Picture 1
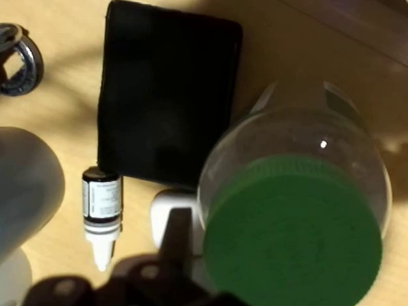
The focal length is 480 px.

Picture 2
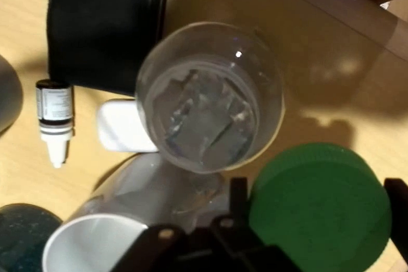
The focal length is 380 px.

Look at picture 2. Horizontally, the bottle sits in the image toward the left.
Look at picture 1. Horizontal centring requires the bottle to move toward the right.
